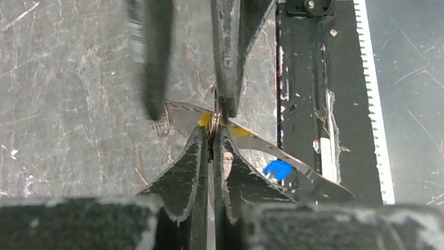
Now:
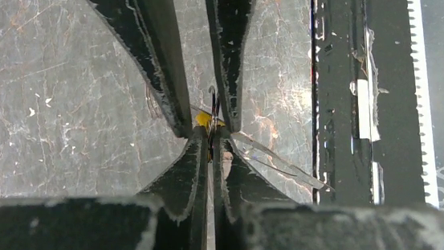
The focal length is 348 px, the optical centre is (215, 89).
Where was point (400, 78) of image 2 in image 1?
[359, 137]
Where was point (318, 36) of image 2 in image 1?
[283, 97]
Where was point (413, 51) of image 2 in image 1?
[370, 112]
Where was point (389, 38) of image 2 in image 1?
[349, 100]
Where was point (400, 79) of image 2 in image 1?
[360, 138]
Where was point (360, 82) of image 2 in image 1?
[323, 140]
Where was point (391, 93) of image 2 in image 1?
[352, 151]
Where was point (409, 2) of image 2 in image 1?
[365, 68]
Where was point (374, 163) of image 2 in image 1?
hidden
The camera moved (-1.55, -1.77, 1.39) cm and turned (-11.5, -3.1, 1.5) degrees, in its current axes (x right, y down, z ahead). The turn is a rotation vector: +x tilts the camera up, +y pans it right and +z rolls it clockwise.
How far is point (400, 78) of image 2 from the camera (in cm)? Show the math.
In image 1: (359, 137)
Lens distortion: small
Without the rotation = (359, 137) rotated by (11.5, 3.1, -1.5) degrees = (381, 63)
Disparity in x = 381 - 400 = -19 px
Pixels from centre = 381 - 215 = 166 px
Depth = (focal length * move right - pixels from centre * move ahead) / disparity = (348 * (-1.55) - 166 * 1.39) / (-19) = (-539.4 - 230.74) / (-19) = -770.14 / (-19) = 40.5 cm
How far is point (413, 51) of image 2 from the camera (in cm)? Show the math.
In image 1: (370, 112)
Lens distortion: small
Without the rotation = (370, 112) rotated by (11.5, 3.1, -1.5) degrees = (394, 37)
Disparity in x = 394 - 413 = -19 px
Pixels from centre = 394 - 215 = 179 px
Depth = (focal length * move right - pixels from centre * move ahead) / disparity = (348 * (-1.55) - 179 * 1.39) / (-19) = (-539.4 - 248.81) / (-19) = -788.21 / (-19) = 41.5 cm
